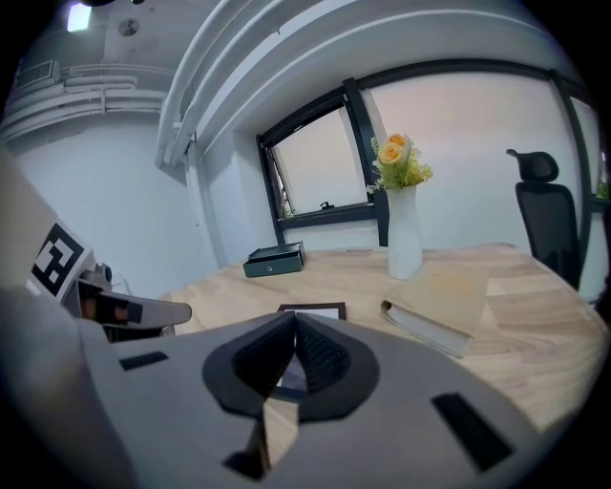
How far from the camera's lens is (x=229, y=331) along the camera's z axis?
6.8cm

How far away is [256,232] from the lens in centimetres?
116.8

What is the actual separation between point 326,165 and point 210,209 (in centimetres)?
132.6

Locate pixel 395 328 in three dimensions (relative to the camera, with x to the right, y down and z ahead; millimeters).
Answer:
(164, 146, 200)

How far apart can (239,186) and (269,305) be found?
1039mm

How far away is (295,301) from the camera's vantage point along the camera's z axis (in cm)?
35.8

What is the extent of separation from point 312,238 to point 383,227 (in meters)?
0.580

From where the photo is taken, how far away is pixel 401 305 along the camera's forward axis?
196 millimetres

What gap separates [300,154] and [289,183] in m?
0.292

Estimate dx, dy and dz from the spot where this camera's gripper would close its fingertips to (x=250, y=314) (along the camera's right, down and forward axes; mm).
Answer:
(-117, 126, 223)

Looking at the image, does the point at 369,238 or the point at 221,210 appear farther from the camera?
the point at 221,210

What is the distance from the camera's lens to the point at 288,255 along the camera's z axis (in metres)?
0.592

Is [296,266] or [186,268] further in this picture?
[186,268]

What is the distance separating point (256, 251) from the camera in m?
0.697

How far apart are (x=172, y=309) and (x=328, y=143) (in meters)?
1.245

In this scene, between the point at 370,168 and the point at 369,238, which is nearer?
the point at 370,168

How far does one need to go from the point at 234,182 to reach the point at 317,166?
70.8 cm

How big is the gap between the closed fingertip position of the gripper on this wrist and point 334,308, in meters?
0.209

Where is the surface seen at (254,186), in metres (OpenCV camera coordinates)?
(-0.391, -0.483, 1.156)

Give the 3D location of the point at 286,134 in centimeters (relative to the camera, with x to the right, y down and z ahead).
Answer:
(-10.9, -89.4, 101.5)

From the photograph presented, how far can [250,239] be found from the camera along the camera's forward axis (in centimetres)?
117.3

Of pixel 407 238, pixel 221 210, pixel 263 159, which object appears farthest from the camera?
pixel 221 210

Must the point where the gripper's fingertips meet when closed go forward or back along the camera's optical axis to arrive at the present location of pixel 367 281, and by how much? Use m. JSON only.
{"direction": "forward", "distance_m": 0.264}

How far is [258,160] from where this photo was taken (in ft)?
3.881

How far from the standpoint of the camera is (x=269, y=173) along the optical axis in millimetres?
1238

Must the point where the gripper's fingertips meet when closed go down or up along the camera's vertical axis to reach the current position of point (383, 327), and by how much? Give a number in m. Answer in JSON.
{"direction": "down", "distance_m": 0.094}

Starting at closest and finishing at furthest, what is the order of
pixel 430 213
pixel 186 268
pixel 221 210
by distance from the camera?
pixel 430 213 → pixel 221 210 → pixel 186 268
